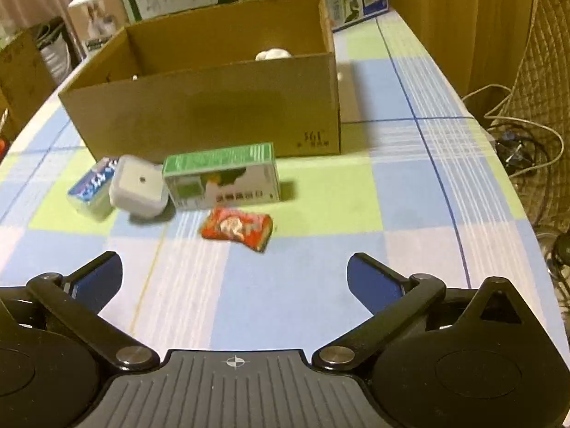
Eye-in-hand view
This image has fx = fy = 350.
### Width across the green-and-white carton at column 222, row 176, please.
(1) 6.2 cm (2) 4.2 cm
(1) 6.2 cm

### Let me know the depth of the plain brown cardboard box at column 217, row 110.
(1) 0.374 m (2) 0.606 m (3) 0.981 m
(1) 0.374 m

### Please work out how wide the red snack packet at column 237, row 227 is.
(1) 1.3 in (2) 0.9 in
(1) 1.3 in

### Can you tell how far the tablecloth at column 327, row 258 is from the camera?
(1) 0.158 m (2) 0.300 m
(2) 0.300 m

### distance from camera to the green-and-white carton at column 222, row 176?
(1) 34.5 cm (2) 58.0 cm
(1) 34.5 cm

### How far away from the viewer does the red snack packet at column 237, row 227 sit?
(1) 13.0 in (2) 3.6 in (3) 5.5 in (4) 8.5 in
(1) 13.0 in

